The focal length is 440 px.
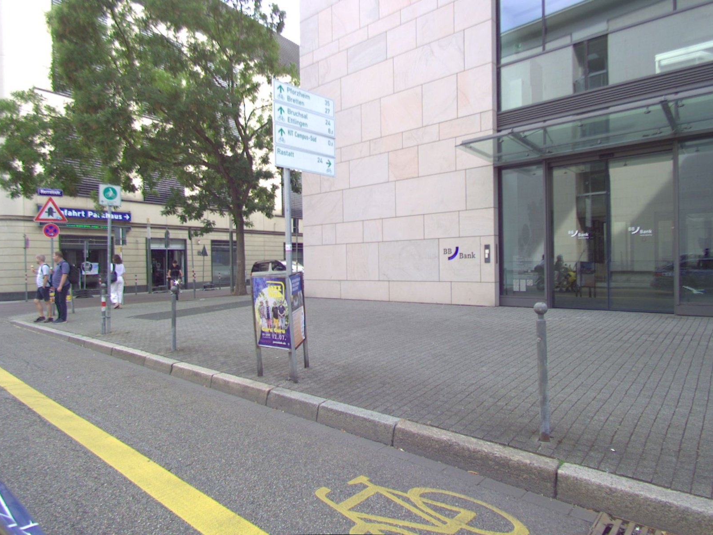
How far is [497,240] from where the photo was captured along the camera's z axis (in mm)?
10854

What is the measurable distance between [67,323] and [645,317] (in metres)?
13.0

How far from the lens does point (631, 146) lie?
924cm

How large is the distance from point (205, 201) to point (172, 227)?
41.6 feet

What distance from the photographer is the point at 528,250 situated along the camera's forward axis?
28115mm

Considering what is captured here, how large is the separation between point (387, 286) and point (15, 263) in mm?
20959

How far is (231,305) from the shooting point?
1363cm

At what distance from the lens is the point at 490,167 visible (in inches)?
427

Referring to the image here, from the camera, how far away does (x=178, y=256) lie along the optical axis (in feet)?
101

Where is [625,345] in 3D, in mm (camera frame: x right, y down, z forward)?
(3718, 1050, 6245)

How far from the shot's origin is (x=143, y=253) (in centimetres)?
2815

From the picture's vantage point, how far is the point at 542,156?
10046mm

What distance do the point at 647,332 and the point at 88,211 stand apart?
2740 centimetres

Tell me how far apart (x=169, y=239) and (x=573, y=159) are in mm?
26176

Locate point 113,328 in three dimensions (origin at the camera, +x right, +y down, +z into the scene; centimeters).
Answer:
(-537, 132, 969)

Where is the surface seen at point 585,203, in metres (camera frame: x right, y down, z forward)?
(8.08, -2.20, 15.88)

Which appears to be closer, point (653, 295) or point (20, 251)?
point (653, 295)

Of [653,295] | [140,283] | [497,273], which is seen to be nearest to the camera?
[653,295]

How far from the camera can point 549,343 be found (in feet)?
21.4

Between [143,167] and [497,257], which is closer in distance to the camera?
[497,257]

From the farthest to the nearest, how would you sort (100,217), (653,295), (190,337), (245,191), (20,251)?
(20,251) → (100,217) → (245,191) → (653,295) → (190,337)

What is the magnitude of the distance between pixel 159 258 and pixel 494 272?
25.6 m

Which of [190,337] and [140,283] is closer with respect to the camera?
[190,337]
